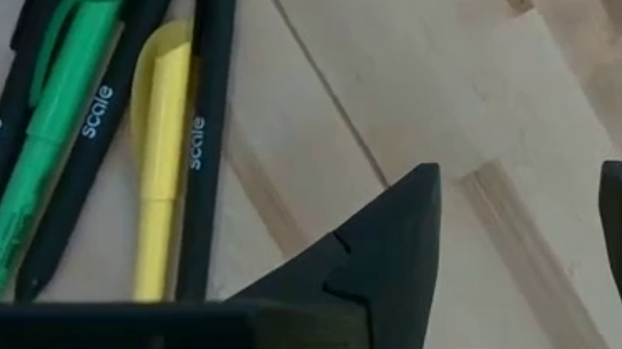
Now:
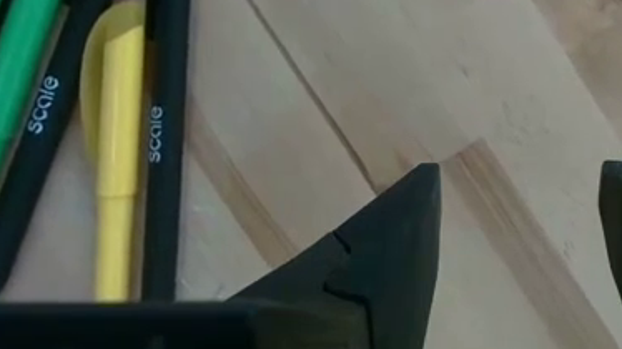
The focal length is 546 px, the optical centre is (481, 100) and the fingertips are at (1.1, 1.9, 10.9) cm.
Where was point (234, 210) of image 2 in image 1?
[262, 215]
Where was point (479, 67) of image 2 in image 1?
[497, 94]
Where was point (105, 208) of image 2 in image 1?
[147, 210]
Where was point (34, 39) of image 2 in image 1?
[92, 51]
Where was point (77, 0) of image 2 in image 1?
[132, 17]
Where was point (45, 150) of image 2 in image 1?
[96, 153]
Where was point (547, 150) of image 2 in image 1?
[557, 172]
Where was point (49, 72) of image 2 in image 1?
[104, 82]
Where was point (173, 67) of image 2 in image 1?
[216, 81]
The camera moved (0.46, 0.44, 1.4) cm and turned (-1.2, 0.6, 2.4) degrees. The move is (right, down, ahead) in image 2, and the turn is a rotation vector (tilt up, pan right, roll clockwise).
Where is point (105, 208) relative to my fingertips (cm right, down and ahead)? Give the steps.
In image 1: (147, 210)
Lens distortion: small
With the camera's turn undone = (147, 210) rotated by (1.2, -0.6, -2.4) degrees = (145, 213)
Disparity in x = 145 - 105 = 40 px
Pixels from centre = 145 - 481 = -336 px
Depth = (focal length × move right - pixels from centre × move ahead) / disparity = (546 × 0.46 - (-336) × 1.4) / 40 = (251.16 - (-470.4)) / 40 = 721.56 / 40 = 18.0 cm
Right of the camera ≈ -12.6 cm
Down from the camera ≈ 3.6 cm
From the fingertips = (right, down, depth) - fingertips = (-12.6, 3.6, 18.0) - (1.1, 1.9, 10.9) = (-13.7, 1.7, 7.1) cm
Between the fingers? no
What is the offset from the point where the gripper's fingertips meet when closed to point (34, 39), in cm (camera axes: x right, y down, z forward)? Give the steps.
In image 1: (92, 51)
Lens distortion: small
With the camera's turn undone = (92, 51) rotated by (1.2, -0.6, -2.4) degrees = (81, 56)
Disparity in x = 81 - 34 = 47 px
Pixels from centre = 81 - 481 = -400 px
Depth = (focal length × move right - pixels from centre × move ahead) / disparity = (546 × 0.46 - (-400) × 1.4) / 47 = (251.16 - (-560)) / 47 = 811.16 / 47 = 17.3 cm
Right of the camera ≈ -14.4 cm
Down from the camera ≈ -2.0 cm
From the fingertips = (right, down, depth) - fingertips = (-14.4, -2.0, 17.3) - (1.1, 1.9, 10.9) = (-15.5, -3.9, 6.4) cm
Between the fingers? no
